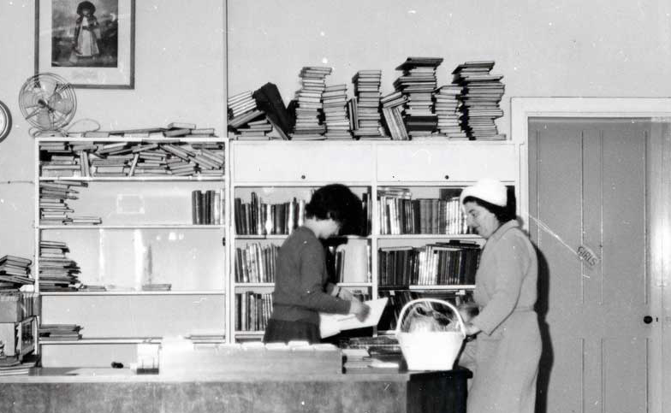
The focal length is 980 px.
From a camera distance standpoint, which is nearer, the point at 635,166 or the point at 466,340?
the point at 466,340

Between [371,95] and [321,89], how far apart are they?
33cm

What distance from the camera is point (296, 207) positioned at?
21.1 feet

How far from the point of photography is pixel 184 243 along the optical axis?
21.8 feet

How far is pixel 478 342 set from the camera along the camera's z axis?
473 centimetres

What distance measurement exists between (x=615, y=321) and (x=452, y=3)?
2.58 meters

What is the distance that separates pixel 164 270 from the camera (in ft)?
21.6

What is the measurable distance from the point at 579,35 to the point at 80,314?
398cm

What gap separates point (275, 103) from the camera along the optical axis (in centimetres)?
637

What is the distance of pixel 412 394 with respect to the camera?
4111 mm

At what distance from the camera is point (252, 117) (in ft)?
21.0

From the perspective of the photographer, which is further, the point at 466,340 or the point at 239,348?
the point at 466,340

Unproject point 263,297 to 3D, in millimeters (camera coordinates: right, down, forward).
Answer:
(-465, 583, 6270)

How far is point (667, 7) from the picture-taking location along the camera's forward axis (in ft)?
23.6

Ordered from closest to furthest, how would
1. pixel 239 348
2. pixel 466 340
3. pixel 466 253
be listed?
pixel 239 348
pixel 466 340
pixel 466 253

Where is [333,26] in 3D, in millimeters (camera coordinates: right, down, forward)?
(-19, -1250, 6921)

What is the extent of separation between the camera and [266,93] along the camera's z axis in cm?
640

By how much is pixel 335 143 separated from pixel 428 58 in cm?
87

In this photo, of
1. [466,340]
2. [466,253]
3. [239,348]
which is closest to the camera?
[239,348]

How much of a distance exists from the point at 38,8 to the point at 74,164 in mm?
1152

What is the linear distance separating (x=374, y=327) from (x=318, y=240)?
4.68 ft

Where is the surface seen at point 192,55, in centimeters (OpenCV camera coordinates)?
(-97, -102, 661)

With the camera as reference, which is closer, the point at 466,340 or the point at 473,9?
the point at 466,340
